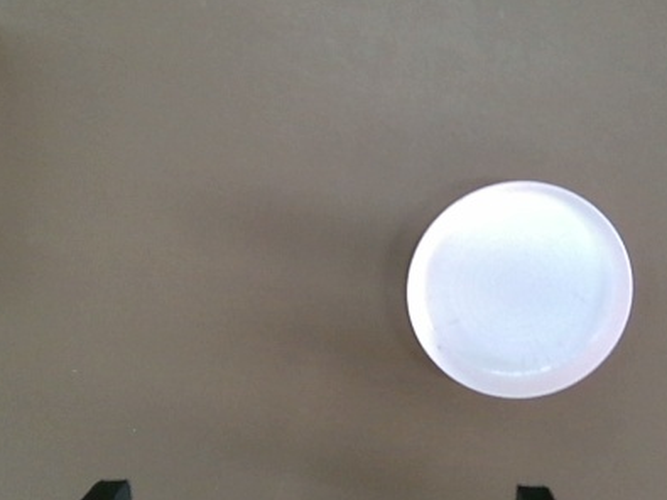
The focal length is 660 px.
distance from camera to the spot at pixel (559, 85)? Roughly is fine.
It's 52cm away.
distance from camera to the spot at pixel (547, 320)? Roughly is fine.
It's 55cm away.
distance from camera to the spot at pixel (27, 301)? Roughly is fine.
It's 61cm away.
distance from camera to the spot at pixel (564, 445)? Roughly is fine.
It's 57cm away.
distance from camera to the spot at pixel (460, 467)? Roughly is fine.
It's 59cm away.
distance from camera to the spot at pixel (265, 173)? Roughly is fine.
It's 56cm away.
